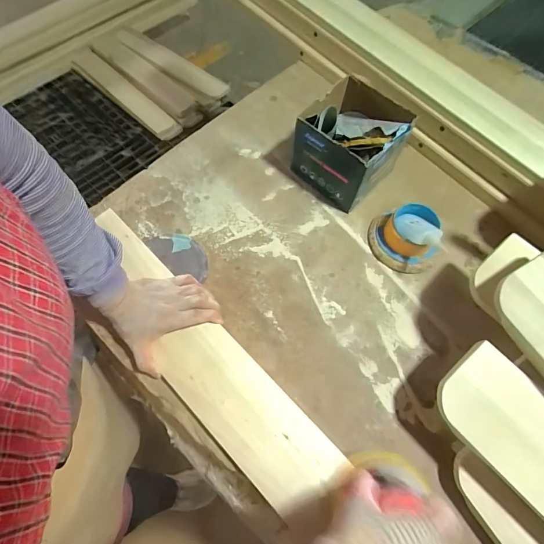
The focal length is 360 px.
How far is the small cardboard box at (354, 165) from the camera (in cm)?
56.4
